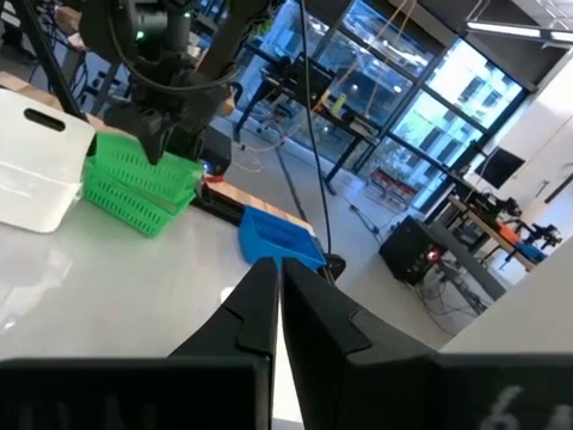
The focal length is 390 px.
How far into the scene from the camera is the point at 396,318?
290.1 cm

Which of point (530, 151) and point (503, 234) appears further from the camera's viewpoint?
point (530, 151)

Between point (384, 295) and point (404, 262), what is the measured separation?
657 mm

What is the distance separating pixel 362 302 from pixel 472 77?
3.112m

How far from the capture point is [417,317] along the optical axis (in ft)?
10.287

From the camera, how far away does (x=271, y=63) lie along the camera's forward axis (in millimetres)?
4141

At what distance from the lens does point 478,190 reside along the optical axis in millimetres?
3880

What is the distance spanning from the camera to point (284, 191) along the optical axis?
3753 mm

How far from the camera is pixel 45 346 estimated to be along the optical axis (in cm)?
33.8

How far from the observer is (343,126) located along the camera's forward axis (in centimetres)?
447.1

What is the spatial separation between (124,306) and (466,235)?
3.903 m

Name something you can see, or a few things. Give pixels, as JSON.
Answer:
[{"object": "white basket", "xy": [17, 161]}]

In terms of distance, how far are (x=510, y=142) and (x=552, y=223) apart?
1.037 m

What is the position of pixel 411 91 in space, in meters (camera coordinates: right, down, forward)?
(1.370, -1.372, 4.450)

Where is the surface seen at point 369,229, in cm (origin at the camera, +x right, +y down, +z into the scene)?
(89.2, 16.3, 436.1)

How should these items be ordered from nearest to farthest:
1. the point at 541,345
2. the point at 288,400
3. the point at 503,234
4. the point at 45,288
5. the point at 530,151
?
the point at 541,345 < the point at 45,288 < the point at 288,400 < the point at 503,234 < the point at 530,151

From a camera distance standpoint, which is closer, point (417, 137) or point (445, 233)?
point (445, 233)

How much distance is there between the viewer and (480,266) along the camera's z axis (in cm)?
331.3
